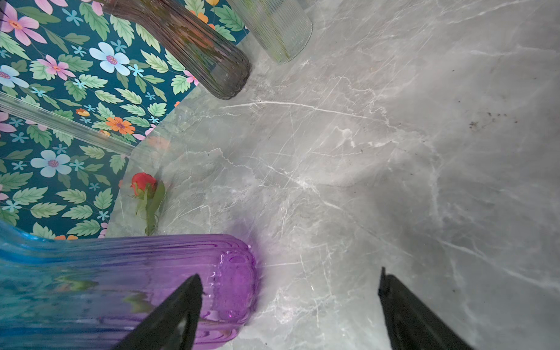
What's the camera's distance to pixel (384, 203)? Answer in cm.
17.7cm
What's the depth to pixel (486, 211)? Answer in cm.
13.4cm
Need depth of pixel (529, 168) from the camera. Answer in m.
0.126m
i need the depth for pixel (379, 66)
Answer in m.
0.226m
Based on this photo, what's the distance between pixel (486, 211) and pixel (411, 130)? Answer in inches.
3.2in
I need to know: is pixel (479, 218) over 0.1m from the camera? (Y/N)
Y
